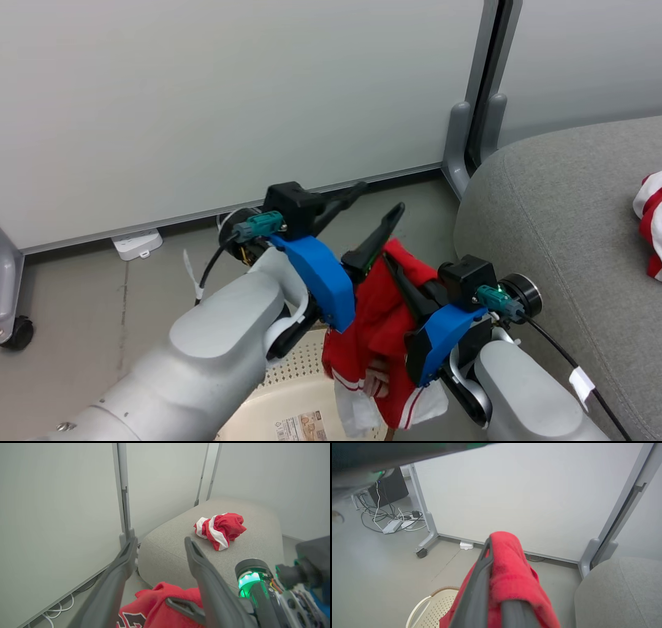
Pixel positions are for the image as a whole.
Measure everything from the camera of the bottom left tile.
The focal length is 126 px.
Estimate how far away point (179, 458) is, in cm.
97.1
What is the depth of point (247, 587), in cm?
14.1
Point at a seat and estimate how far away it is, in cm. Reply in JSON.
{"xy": [167, 553], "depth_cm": 48.5}
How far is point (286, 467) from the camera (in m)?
0.979
